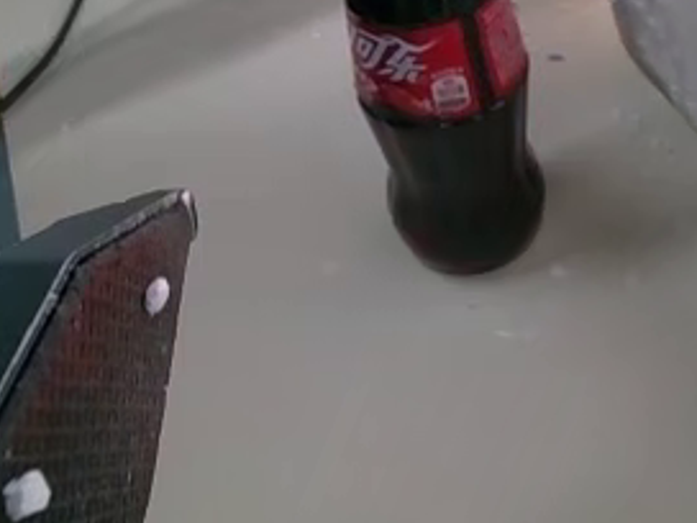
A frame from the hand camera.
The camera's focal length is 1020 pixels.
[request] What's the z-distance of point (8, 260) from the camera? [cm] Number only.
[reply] 7.8
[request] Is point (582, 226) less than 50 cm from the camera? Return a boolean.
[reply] true
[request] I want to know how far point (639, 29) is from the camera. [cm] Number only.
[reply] 35.8
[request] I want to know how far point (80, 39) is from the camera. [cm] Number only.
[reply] 49.6
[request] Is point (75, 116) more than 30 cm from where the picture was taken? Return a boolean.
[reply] true
